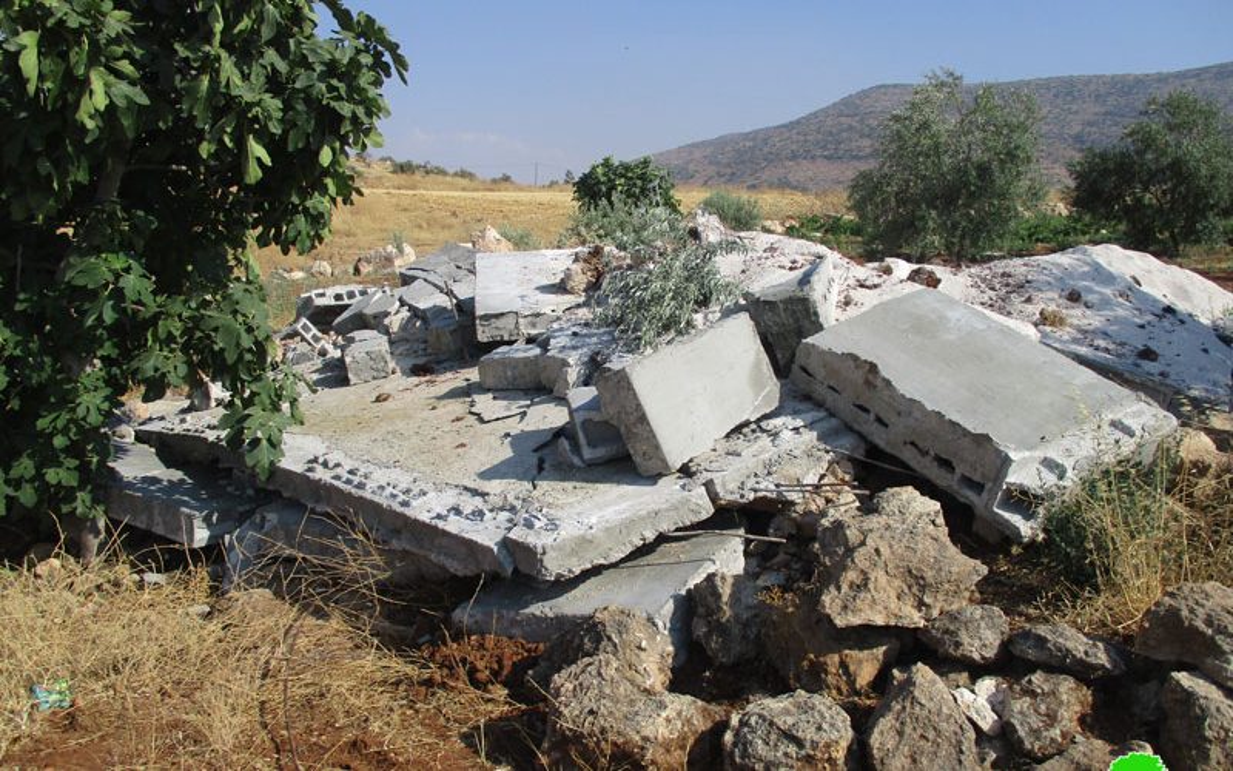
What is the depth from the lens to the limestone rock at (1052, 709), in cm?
309.4
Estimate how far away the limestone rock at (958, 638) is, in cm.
338.7
